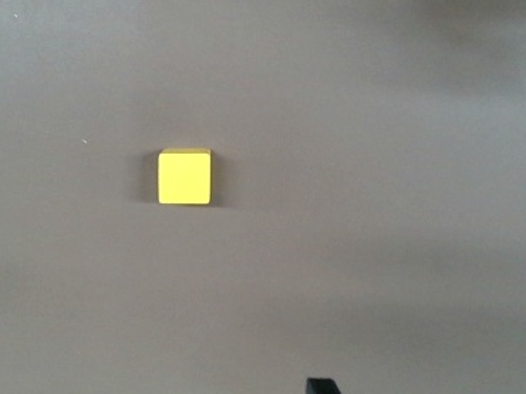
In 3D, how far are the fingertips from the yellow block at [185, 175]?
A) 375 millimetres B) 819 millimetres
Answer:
A
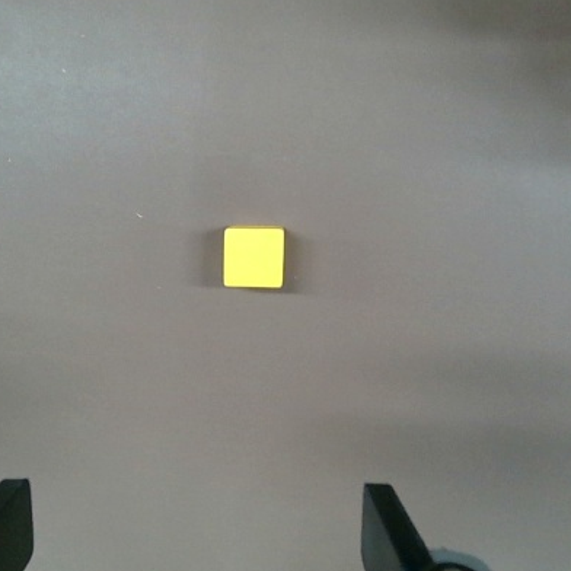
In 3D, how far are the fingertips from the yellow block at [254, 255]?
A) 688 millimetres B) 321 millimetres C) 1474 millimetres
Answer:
B
